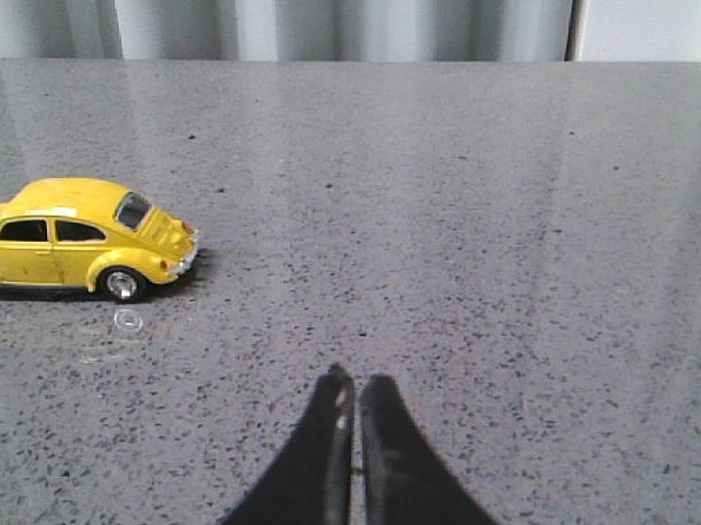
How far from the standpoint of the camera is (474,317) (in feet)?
0.875

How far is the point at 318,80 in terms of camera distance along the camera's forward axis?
0.564m

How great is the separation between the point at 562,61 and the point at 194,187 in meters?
0.400

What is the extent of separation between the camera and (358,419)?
120mm

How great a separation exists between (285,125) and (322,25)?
0.207 meters

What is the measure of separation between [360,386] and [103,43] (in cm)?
63.4

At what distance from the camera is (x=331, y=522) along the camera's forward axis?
73 mm

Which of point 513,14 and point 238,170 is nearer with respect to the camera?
point 238,170

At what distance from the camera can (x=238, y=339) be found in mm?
257

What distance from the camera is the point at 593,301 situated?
27.5cm

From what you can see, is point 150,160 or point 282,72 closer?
point 150,160

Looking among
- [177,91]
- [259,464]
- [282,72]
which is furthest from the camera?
[282,72]

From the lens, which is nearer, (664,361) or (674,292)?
(664,361)

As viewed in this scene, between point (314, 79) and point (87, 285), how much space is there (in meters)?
0.343

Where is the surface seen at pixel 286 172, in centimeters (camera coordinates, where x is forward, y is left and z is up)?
(39.6, 3.7, 5.3)

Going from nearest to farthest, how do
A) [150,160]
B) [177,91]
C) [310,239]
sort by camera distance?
[310,239], [150,160], [177,91]

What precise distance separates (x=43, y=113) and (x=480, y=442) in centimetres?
41.6

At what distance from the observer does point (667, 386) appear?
0.231m

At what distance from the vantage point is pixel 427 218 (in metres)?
0.341

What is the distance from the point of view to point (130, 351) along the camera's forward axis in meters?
0.251

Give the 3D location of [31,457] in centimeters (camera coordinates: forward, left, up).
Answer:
(20.7, 9.5, -5.8)

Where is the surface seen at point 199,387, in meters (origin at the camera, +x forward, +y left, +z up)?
(0.233, 0.051, -0.042)

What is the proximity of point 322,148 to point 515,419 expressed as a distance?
251mm
